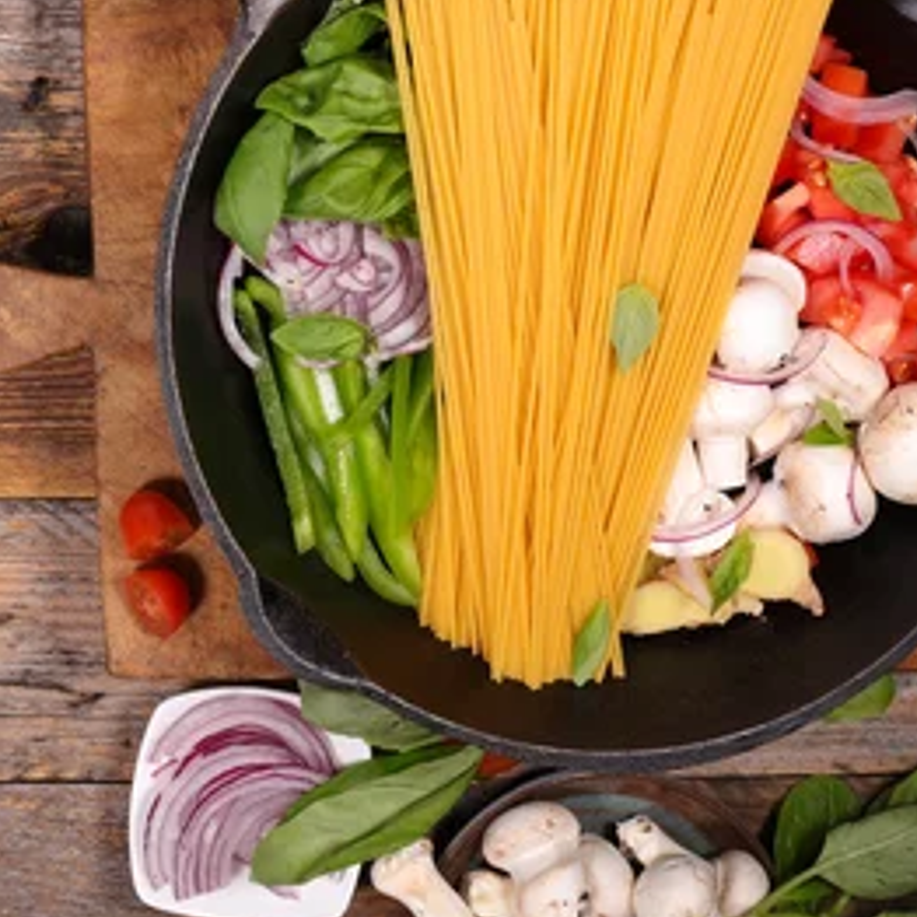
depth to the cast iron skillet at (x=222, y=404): 79.6 centimetres
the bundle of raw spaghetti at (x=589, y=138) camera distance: 74.9 centimetres
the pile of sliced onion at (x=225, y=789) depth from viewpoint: 88.6 centimetres
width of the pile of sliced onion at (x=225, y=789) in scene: 4.6 centimetres
